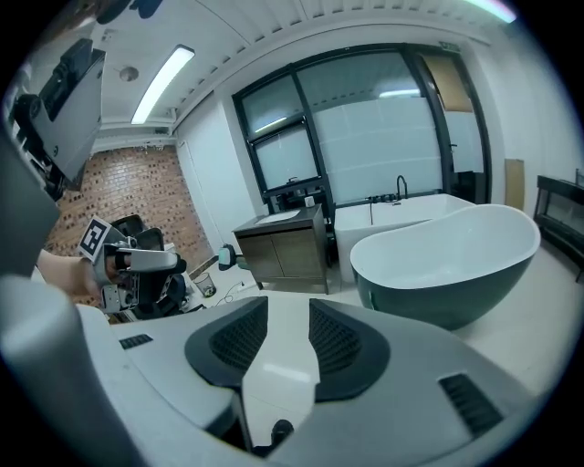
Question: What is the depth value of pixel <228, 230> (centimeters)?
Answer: Its depth is about 211.0 centimeters.

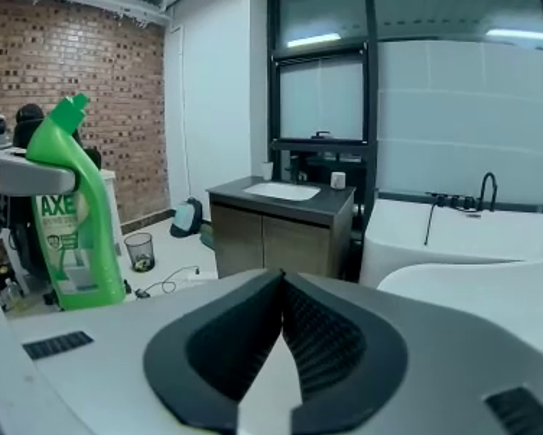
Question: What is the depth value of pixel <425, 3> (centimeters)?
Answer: Its depth is about 88.1 centimeters.

